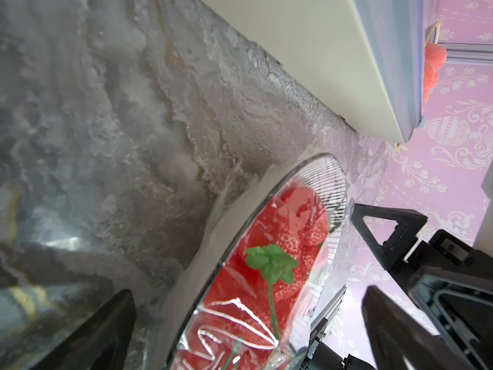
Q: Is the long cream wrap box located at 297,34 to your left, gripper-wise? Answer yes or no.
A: No.
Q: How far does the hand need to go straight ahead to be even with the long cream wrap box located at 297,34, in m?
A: The long cream wrap box located at 297,34: 0.042 metres.
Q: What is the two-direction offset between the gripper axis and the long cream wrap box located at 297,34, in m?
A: The sideways and vertical offset from the gripper's axis to the long cream wrap box located at 297,34 is 0.019 metres right and 0.090 metres up.
